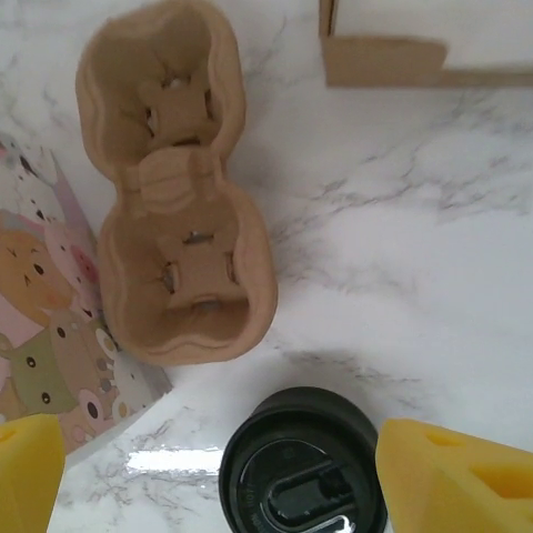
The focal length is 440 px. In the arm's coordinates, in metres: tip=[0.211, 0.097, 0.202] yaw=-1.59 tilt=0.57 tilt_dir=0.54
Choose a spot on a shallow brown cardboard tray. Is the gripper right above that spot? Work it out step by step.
Shallow brown cardboard tray: at (369, 60)
Where the gripper would land: (320, 341)
Gap right in the image ≈ 0.032 m
Gap up in the image ≈ 0.154 m
Image right, in the arm's axes = (cos(yaw), sin(yaw)) = (cos(-1.59), sin(-1.59)) = (-0.019, -1.000)
Image up, in the arm's axes = (-sin(yaw), cos(yaw)) = (1.000, -0.019)
Move = gap right × image right + gap up × image up = 0.032 × (-0.019, -1.000) + 0.154 × (1.000, -0.019) = (0.153, -0.035) m
Goal = tip + move = (0.211, 0.097) + (0.153, -0.035) = (0.364, 0.062) m
Length of the move = √(0.153² + (-0.035)²) = 0.157 m
Lined up (within 0.02 m)? 0.157 ≥ 0.02, so no
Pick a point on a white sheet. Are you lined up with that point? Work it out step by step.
White sheet: at (512, 33)
Where the gripper would land: (320, 341)
Gap right in the image ≈ 0.104 m
Gap up in the image ≈ 0.167 m
Image right, in the arm's axes = (cos(yaw), sin(yaw)) = (cos(-1.59), sin(-1.59)) = (-0.019, -1.000)
Image up, in the arm's axes = (-sin(yaw), cos(yaw)) = (1.000, -0.019)
Move = gap right × image right + gap up × image up = 0.104 × (-0.019, -1.000) + 0.167 × (1.000, -0.019) = (0.165, -0.107) m
Goal = tip + move = (0.211, 0.097) + (0.165, -0.107) = (0.376, -0.010) m
Length of the move = √(0.165² + (-0.107)²) = 0.197 m
Lined up (within 0.02 m)? 0.197 ≥ 0.02, so no
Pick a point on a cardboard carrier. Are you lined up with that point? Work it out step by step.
Cardboard carrier: at (189, 285)
Where the gripper would land: (320, 341)
Gap right in the image ≈ -0.084 m
Gap up in the image ≈ 0.034 m
Image right, in the arm's axes = (cos(yaw), sin(yaw)) = (cos(-1.59), sin(-1.59)) = (-0.019, -1.000)
Image up, in the arm's axes = (-sin(yaw), cos(yaw)) = (1.000, -0.019)
Move = gap right × image right + gap up × image up = -0.084 × (-0.019, -1.000) + 0.034 × (1.000, -0.019) = (0.036, 0.083) m
Goal = tip + move = (0.211, 0.097) + (0.036, 0.083) = (0.247, 0.180) m
Length of the move = √(0.036² + 0.083²) = 0.090 m
Lined up (within 0.02 m)? 0.090 ≥ 0.02, so no
